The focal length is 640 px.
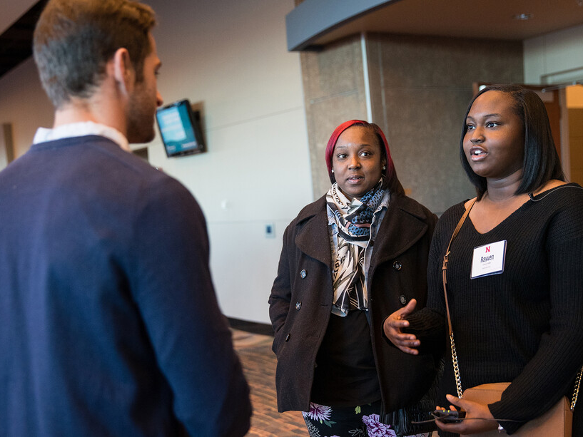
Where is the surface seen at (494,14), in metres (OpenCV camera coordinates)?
(1.76, -1.78, 5.47)

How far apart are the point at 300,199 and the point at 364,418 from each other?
181 inches

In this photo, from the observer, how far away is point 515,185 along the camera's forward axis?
163cm

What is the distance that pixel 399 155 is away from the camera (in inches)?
234

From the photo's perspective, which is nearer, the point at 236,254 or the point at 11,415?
the point at 11,415

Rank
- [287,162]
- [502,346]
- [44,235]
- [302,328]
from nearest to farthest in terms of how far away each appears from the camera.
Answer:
1. [44,235]
2. [502,346]
3. [302,328]
4. [287,162]

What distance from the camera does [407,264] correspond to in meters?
2.19

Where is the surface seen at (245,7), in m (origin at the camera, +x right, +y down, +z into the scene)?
(-0.52, -2.35, 7.10)

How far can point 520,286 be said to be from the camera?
1.52 metres

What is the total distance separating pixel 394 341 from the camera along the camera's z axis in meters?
1.73

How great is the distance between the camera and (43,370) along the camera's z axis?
998mm

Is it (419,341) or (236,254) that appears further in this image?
(236,254)

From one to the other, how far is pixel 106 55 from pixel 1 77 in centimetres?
1469

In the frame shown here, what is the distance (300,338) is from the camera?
2.17 metres

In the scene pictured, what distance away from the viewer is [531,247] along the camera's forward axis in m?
1.50

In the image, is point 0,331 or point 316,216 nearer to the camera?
point 0,331

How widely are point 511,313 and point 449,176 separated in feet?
16.0

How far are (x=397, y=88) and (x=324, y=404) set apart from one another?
14.1 feet

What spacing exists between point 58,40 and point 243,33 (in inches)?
251

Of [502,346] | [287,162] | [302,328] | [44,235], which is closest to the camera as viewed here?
[44,235]

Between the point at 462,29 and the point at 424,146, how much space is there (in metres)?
1.16

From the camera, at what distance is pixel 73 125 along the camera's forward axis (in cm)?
106

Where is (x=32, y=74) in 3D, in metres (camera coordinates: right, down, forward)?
(-5.04, -2.81, 12.55)
